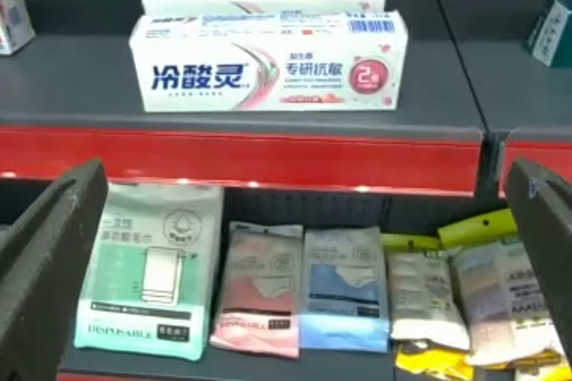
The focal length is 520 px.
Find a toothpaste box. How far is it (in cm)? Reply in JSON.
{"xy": [288, 60], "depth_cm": 35.6}
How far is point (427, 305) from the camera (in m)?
0.701
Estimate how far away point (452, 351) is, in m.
0.675
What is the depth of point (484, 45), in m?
0.458
